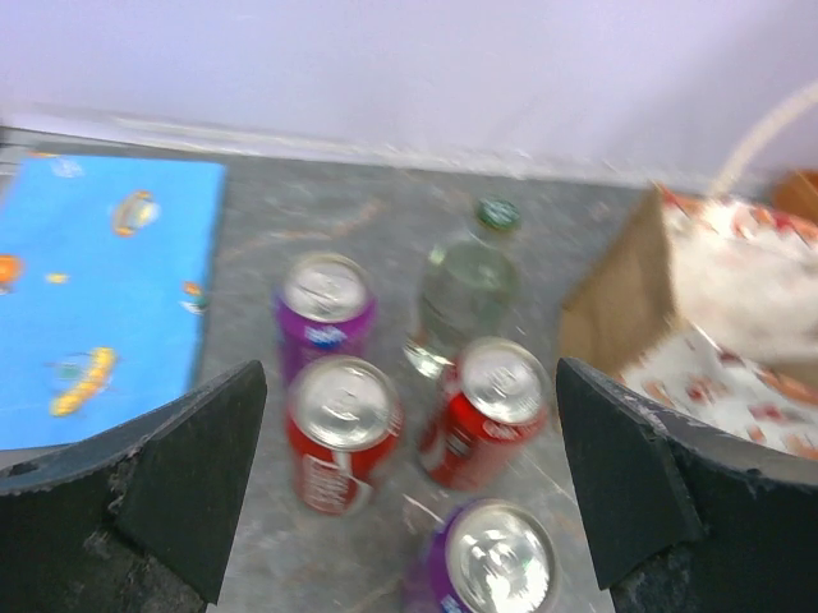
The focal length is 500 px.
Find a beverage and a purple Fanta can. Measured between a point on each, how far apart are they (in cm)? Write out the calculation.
Beverage: at (492, 411), depth ~ 27.8 cm
Purple Fanta can: at (325, 305), depth ~ 30.2 cm
Offset in the image plane ~ 11.4 cm
Depth offset = 30.2 - 27.8 = 2.4 cm
Distance = sqrt(offset in the image plane**2 + depth offset**2) = sqrt(11.4**2 + 2.4**2) = 11.6 cm
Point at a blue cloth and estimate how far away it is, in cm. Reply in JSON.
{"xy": [106, 236], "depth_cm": 42.8}
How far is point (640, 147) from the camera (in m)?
0.590
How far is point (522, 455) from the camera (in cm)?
38.6
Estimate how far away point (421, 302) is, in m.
0.355
